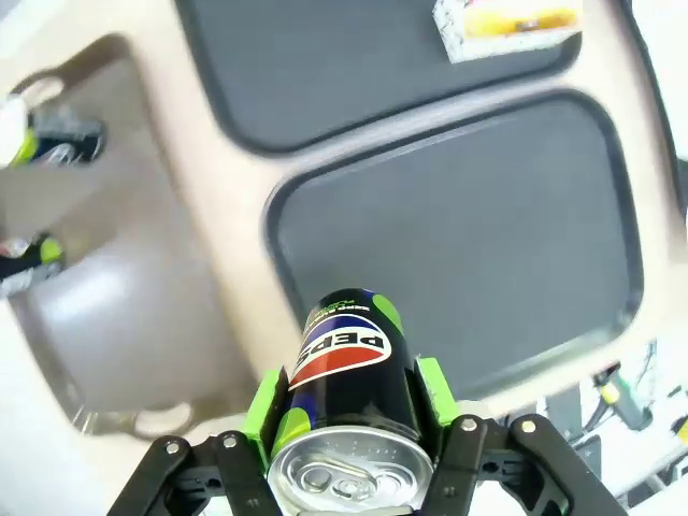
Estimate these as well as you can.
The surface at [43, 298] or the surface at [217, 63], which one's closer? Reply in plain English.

Between the surface at [217, 63] and the surface at [43, 298], the one closer to the camera is the surface at [217, 63].

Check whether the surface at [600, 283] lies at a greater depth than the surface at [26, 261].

yes

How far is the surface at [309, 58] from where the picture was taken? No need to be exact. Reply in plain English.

Along the camera's viewing axis, the surface at [309, 58] is 28 cm out.

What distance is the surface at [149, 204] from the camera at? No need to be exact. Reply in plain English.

The surface at [149, 204] is at a depth of 32 cm.

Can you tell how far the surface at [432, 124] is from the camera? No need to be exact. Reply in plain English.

The distance between the lens and the surface at [432, 124] is 30 cm.

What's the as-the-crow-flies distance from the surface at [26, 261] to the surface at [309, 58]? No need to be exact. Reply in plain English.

The distance separating the surface at [26, 261] and the surface at [309, 58] is roughly 32 cm.

